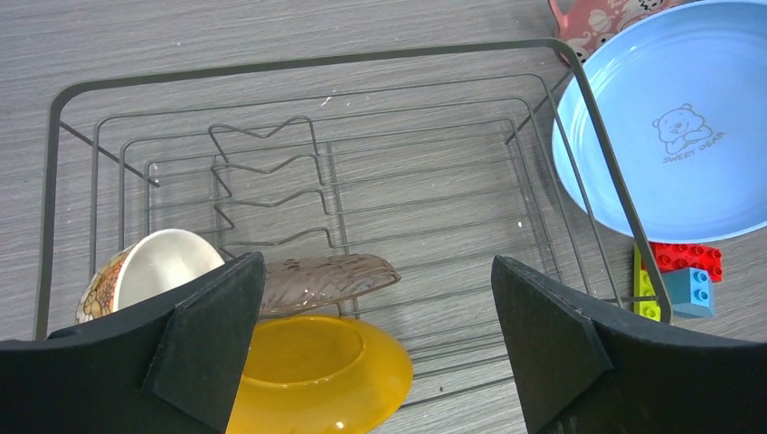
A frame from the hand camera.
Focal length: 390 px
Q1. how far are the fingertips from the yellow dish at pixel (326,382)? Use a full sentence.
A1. The yellow dish at pixel (326,382) sits 108 mm from the gripper's fingertips.

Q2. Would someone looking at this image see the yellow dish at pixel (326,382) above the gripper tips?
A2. No.

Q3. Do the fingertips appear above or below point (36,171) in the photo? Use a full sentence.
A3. In the photo, the fingertips are below point (36,171).

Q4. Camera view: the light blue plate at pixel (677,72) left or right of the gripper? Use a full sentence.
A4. Relative to my fingers, the light blue plate at pixel (677,72) is on my right.

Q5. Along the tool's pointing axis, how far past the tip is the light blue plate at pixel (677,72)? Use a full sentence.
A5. Projected onto the approach axis, the distance from the fingertips to the light blue plate at pixel (677,72) comes to 235 mm.

